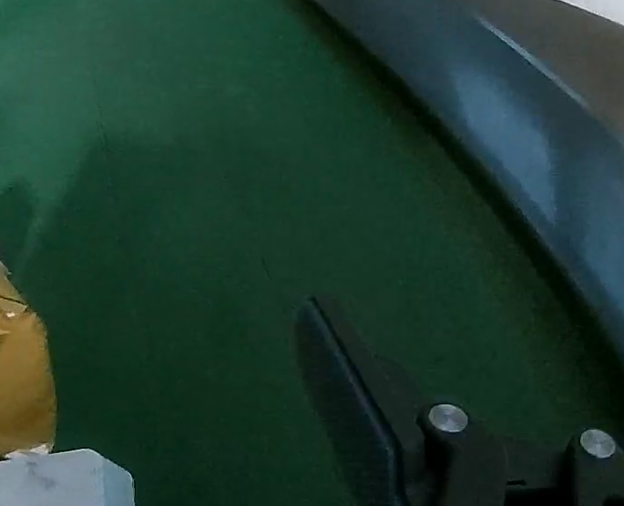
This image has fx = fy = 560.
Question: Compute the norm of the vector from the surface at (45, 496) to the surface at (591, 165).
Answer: Approximately 0.208m.

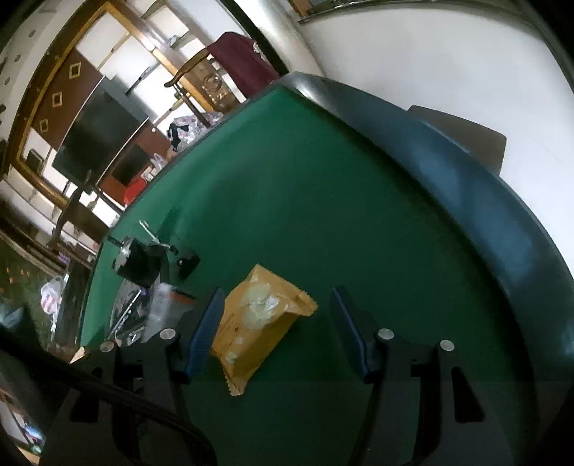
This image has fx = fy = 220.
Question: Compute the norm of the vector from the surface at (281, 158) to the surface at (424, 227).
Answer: Approximately 0.180m.

